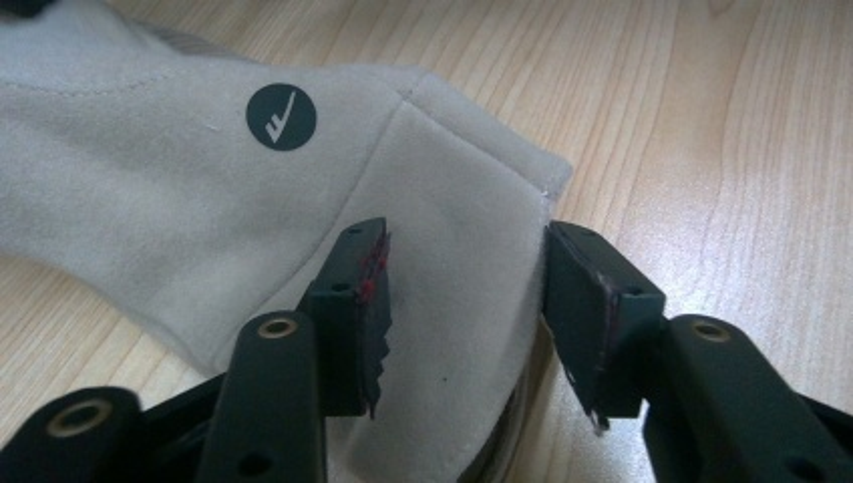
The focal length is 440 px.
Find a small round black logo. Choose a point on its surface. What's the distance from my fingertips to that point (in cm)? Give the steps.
Where the fingertips would meet: at (463, 270), depth ≈ 11.4 cm
Small round black logo: at (280, 109), depth ≈ 12.5 cm
Ahead = object depth − fingertip depth = 12.5 − 11.4 = 1.1 cm
Right of the fingertips ≈ -5.2 cm
Down from the fingertips ≈ -4.5 cm
Total distance = √(ahead² + right² + down²) = √(1.1² + (-5.2)² + (-4.5)²) = 7.0 cm
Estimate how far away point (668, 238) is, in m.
0.117
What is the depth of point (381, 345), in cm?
8.6
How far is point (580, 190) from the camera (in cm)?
12.6
